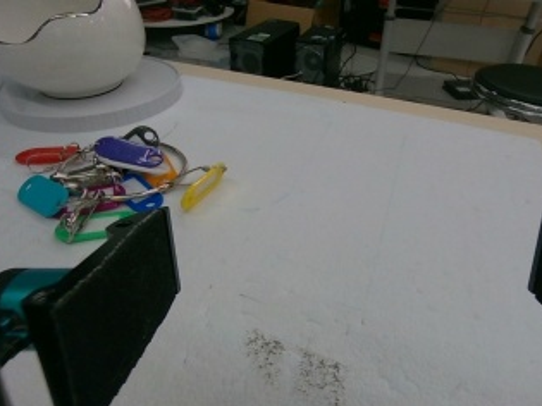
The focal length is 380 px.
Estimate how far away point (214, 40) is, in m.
2.671
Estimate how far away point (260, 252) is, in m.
0.225
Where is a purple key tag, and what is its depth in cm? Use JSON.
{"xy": [121, 153], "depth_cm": 26.7}
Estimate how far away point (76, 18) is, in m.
0.292
